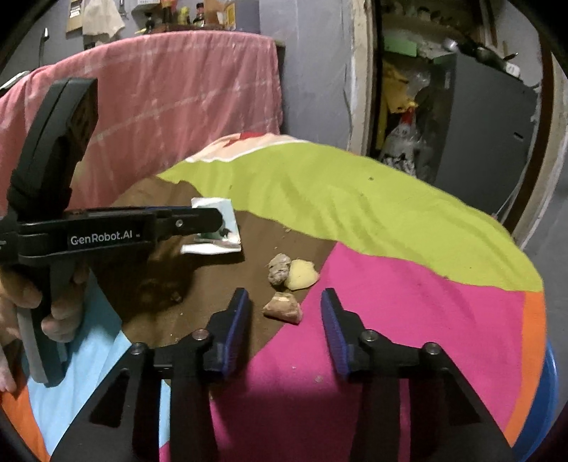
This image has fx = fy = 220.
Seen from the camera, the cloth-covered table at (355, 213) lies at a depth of 18.2 centimetres.
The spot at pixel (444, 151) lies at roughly 70.5 centimetres from the camera.
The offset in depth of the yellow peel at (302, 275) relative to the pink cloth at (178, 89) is -13.4 centimetres.
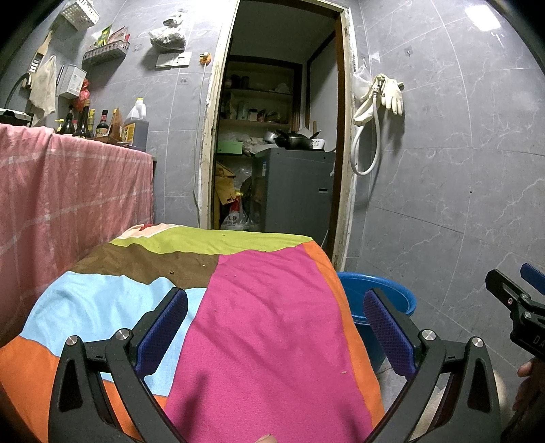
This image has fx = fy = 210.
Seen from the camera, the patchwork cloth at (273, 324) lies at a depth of 21.3 centimetres.
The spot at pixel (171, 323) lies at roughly 8.8 centimetres from the camera.
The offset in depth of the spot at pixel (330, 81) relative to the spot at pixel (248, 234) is 88.1 centimetres.
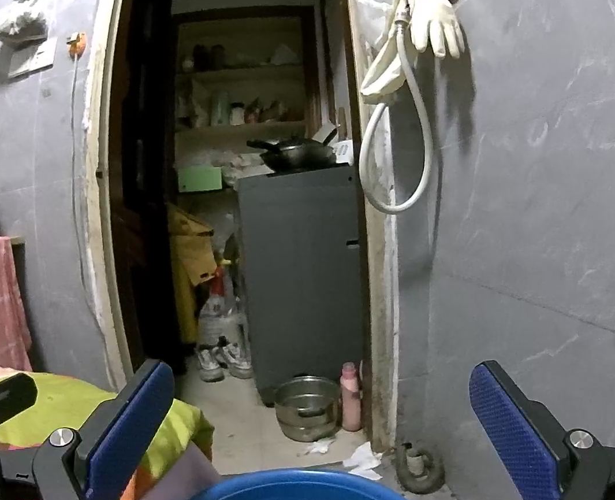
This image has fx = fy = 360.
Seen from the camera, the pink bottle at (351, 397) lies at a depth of 104.9 centimetres.
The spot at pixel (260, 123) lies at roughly 200.8 centimetres from the camera.
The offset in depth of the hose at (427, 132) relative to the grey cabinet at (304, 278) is -49.9 centimetres.
